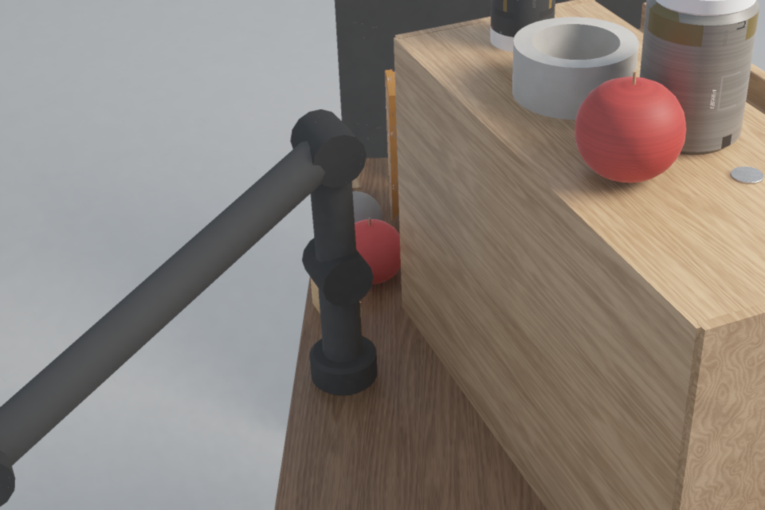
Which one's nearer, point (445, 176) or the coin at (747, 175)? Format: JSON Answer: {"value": "coin at (747, 175)"}
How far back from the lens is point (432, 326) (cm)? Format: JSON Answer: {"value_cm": 127.7}
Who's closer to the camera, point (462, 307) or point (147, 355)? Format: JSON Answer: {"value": "point (462, 307)"}
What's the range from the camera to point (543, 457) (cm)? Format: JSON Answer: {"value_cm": 107.4}
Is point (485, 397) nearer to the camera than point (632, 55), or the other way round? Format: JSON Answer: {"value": "point (632, 55)"}
